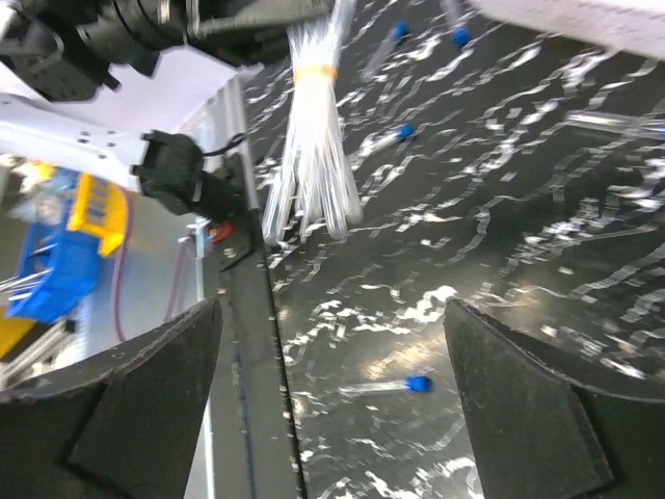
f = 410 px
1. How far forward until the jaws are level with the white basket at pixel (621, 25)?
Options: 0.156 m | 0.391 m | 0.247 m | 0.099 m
0.247 m
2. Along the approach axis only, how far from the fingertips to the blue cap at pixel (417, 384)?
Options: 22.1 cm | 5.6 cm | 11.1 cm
5.6 cm
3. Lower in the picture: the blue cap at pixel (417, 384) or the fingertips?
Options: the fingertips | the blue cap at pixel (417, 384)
the blue cap at pixel (417, 384)
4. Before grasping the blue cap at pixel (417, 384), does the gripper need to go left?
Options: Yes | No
No
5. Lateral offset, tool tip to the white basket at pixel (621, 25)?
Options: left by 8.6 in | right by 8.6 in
right by 8.6 in
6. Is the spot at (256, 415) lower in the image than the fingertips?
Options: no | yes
yes
